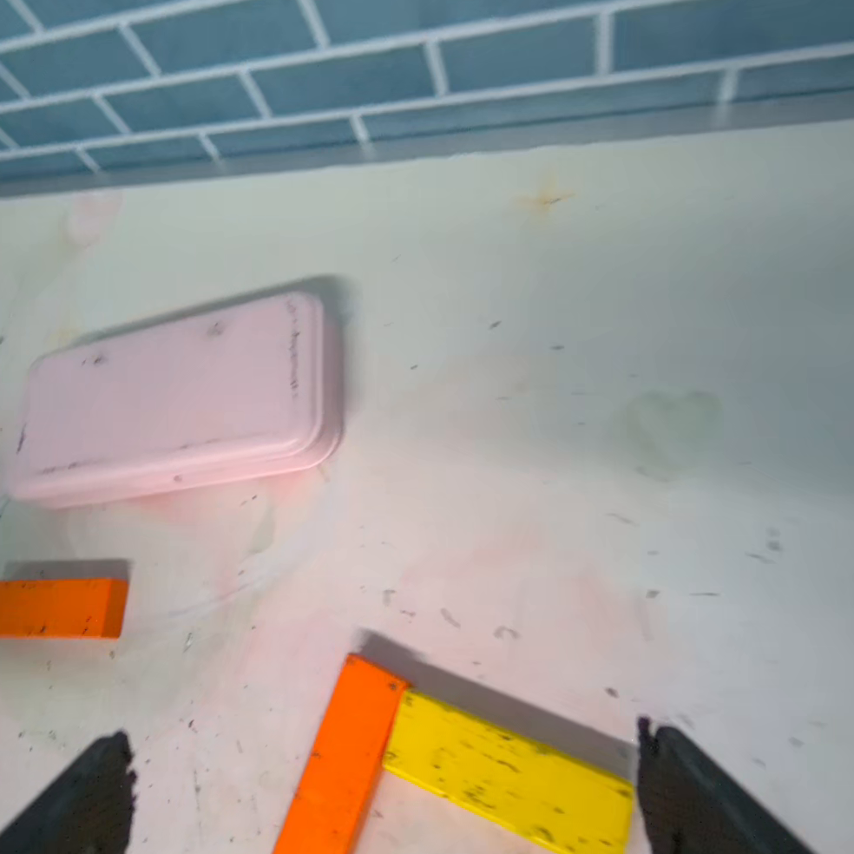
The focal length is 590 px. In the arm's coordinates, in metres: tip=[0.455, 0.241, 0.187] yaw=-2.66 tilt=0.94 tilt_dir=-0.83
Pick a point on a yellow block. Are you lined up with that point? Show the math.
Yellow block: at (562, 803)
Where the gripper would land if lowered straight down: (505, 735)
Gap right in the picture ≈ 0.018 m
Gap up in the picture ≈ -0.021 m
Picture right, in the arm's axes = (cos(yaw), sin(yaw)) = (cos(-2.66), sin(-2.66)) = (-0.886, -0.463)
Picture up, in the arm's axes = (-sin(yaw), cos(yaw)) = (0.463, -0.886)
Move = gap right * picture right + gap up * picture up = 0.018 * (-0.886, -0.463) + (-0.021) * (0.463, -0.886) = (-0.026, 0.010) m
Goal = tip + move = (0.455, 0.241) + (-0.026, 0.010) = (0.429, 0.251) m
Length of the move = sqrt((-0.026)^2 + 0.010^2) = 0.028 m
Lined up (within 0.02 m)? 0.028 >= 0.02, so no
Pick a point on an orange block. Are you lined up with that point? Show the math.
Orange block: at (342, 770)
Where the gripper would land if lowered straight down: (505, 735)
Gap right in the picture ≈ -0.068 m
Gap up in the picture ≈ -0.013 m
Picture right, in the arm's axes = (cos(yaw), sin(yaw)) = (cos(-2.66), sin(-2.66)) = (-0.886, -0.463)
Picture up, in the arm's axes = (-sin(yaw), cos(yaw)) = (0.463, -0.886)
Move = gap right * picture right + gap up * picture up = -0.068 * (-0.886, -0.463) + (-0.013) * (0.463, -0.886) = (0.054, 0.043) m
Goal = tip + move = (0.455, 0.241) + (0.054, 0.043) = (0.509, 0.284) m
Length of the move = sqrt(0.054^2 + 0.043^2) = 0.069 m
Lined up (within 0.02 m)? 0.069 >= 0.02, so no
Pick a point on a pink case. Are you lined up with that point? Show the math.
Pink case: at (198, 401)
Where the gripper would land if lowered straight down: (505, 735)
Gap right in the picture ≈ -0.144 m
Gap up in the picture ≈ 0.145 m
Picture right, in the arm's axes = (cos(yaw), sin(yaw)) = (cos(-2.66), sin(-2.66)) = (-0.886, -0.463)
Picture up, in the arm's axes = (-sin(yaw), cos(yaw)) = (0.463, -0.886)
Move = gap right * picture right + gap up * picture up = -0.144 * (-0.886, -0.463) + 0.145 * (0.463, -0.886) = (0.195, -0.062) m
Goal = tip + move = (0.455, 0.241) + (0.195, -0.062) = (0.650, 0.179) m
Length of the move = sqrt(0.195^2 + (-0.062)^2) = 0.205 m
Lined up (within 0.02 m)? 0.205 >= 0.02, so no
